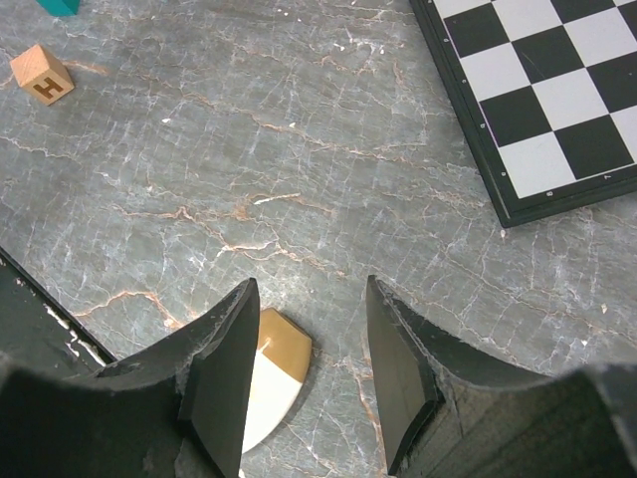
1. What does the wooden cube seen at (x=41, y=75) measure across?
About 3.7 centimetres
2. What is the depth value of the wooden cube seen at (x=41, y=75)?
About 34.5 centimetres
